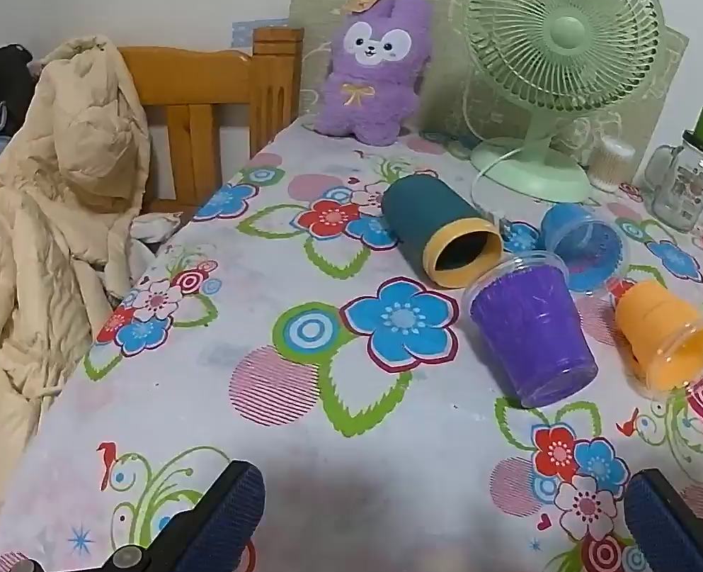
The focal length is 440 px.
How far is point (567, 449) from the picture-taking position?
22.9cm

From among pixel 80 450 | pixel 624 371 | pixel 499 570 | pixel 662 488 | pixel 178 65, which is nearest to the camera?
pixel 662 488

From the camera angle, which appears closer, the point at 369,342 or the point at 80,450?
the point at 80,450

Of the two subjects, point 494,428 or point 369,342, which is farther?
point 369,342

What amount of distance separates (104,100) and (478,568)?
0.753 meters

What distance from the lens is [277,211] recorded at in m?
0.422

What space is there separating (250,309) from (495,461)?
0.196 metres

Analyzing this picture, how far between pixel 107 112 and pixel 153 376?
0.517m

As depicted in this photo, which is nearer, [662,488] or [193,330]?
[662,488]

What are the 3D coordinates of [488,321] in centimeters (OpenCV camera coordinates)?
(8.0, 2.0, 24.6)

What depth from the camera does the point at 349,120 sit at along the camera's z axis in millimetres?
564

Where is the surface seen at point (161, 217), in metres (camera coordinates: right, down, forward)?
(-0.316, -0.118, 0.668)

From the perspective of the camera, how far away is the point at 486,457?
226mm

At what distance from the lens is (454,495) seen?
207 millimetres

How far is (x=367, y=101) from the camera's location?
54.0cm

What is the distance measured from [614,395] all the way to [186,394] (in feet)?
0.953

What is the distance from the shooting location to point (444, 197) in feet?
1.143

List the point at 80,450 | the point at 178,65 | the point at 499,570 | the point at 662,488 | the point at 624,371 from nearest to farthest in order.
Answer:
the point at 662,488 → the point at 499,570 → the point at 80,450 → the point at 624,371 → the point at 178,65

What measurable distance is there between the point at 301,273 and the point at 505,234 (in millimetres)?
207

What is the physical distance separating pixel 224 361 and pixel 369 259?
15.3 cm

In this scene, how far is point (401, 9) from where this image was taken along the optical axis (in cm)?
51.8

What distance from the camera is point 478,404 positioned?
0.256 meters

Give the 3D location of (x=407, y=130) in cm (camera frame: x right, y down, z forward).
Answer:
(7.7, -24.1, 63.9)
